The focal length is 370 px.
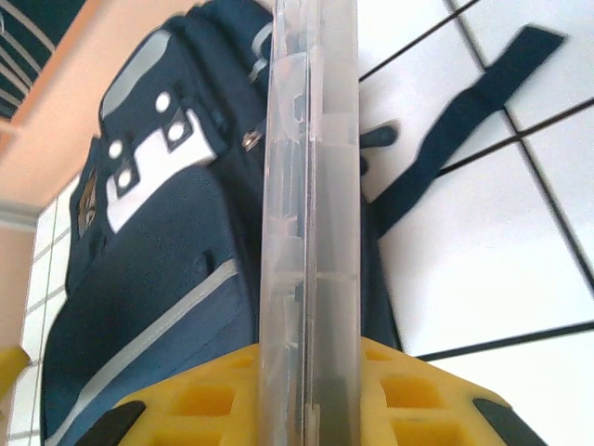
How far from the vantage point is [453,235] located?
209mm

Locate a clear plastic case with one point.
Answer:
[311,167]

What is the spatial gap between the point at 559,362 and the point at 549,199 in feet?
0.256

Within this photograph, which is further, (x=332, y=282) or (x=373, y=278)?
(x=373, y=278)

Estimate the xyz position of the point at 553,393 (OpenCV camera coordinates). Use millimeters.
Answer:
(117, 76, 165)

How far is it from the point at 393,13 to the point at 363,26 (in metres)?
0.025

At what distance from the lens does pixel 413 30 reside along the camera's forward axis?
256 millimetres

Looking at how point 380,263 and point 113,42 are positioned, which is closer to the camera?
point 380,263

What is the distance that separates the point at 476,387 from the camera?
2.58 inches

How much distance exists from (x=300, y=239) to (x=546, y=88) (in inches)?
7.86

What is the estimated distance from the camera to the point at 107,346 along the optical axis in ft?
0.809

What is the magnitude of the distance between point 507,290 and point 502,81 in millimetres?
117

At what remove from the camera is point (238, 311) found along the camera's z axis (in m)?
0.185

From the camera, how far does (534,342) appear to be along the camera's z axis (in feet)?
0.571

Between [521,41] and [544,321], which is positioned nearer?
[544,321]

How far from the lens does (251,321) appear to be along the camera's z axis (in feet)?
0.591

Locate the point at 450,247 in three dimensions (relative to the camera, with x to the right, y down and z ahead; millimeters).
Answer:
(88, 12, 208)

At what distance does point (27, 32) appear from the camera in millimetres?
442
